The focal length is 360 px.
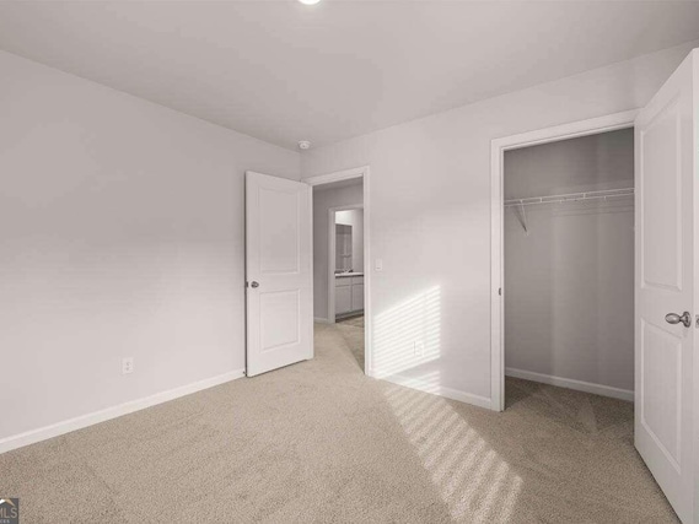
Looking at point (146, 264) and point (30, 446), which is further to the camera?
point (146, 264)

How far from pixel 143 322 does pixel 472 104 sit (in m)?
3.12

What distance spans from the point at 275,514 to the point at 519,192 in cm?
332

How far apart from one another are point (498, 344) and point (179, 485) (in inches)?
90.8

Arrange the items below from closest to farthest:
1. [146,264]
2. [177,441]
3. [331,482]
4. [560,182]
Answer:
[331,482] < [177,441] < [146,264] < [560,182]

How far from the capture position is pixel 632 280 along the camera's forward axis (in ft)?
10.1

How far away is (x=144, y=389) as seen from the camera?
2795 millimetres

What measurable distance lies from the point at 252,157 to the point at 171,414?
2441 millimetres

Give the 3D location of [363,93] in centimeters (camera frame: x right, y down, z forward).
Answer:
(10, -127, 276)

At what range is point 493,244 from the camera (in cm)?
284

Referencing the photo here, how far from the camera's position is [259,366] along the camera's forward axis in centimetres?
359

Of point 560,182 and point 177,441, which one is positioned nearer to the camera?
point 177,441

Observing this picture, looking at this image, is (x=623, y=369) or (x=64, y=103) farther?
(x=623, y=369)

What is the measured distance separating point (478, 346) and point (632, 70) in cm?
210

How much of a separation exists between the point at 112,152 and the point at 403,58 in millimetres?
2156

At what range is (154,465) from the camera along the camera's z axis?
200 centimetres

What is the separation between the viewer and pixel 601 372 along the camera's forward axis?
3.19 meters

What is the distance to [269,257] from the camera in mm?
3715

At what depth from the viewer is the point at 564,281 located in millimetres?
3379

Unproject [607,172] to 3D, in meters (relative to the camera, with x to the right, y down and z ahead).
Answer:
(2.16, -0.75, 3.16)

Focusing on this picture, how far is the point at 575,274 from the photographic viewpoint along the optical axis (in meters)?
3.32

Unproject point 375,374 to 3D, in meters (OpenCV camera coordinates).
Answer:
(0.25, 1.10, 3.57)

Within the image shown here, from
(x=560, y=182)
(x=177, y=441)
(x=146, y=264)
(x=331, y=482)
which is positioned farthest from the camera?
(x=560, y=182)
